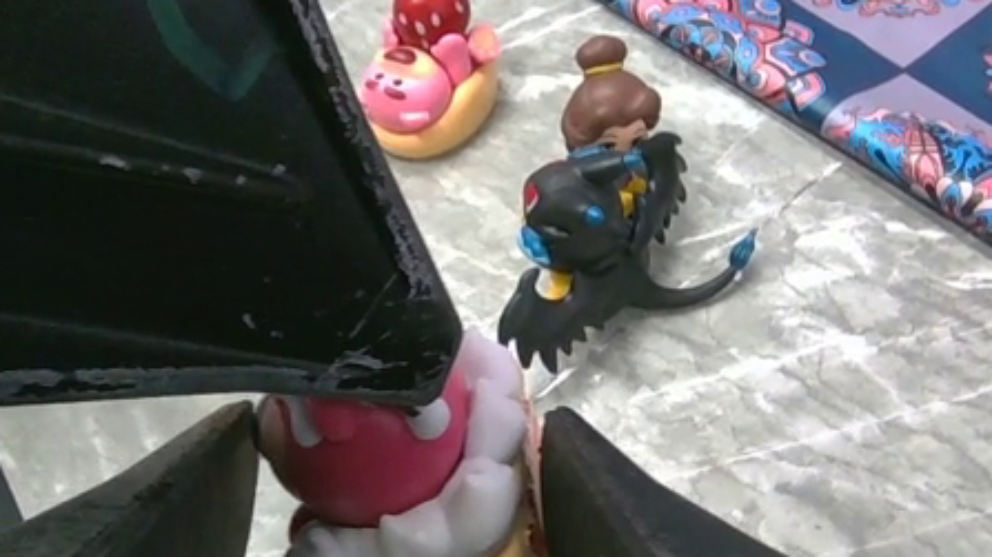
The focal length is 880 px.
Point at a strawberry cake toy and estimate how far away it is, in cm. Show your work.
Location: (429, 92)
Edge pixels: (385, 37), (495, 79)
Size in the image = √((495 − 385)² + (79 − 37)²) = 118 px
Physical size ≈ 4.7 cm
Distance = focal length × physical size ÷ size in the image = 880 × 4.7 ÷ 118 = 35.1 cm
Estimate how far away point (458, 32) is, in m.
0.339
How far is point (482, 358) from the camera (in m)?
0.140
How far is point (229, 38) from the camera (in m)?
0.085
